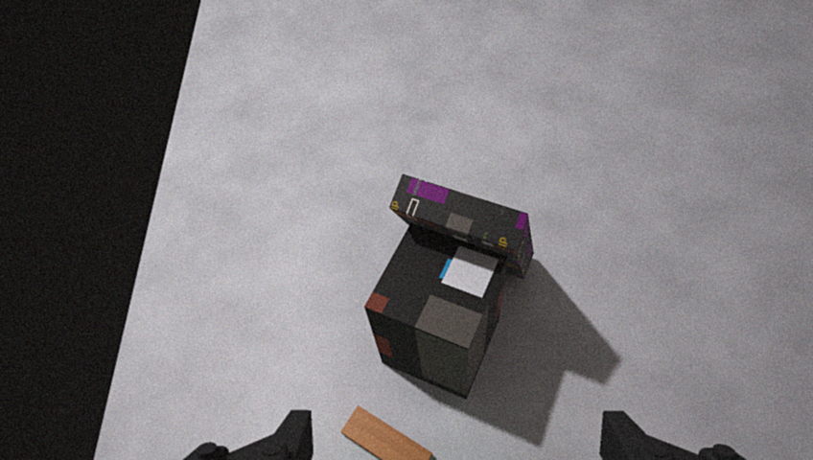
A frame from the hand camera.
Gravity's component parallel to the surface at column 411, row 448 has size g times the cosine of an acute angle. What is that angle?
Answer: 90°.
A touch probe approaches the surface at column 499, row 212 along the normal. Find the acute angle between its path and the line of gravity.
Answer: 24°.
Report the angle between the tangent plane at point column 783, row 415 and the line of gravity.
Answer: 90°.
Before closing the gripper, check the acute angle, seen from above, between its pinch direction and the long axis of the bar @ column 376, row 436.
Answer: 32°.
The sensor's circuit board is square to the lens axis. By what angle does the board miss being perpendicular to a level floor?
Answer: 56°.
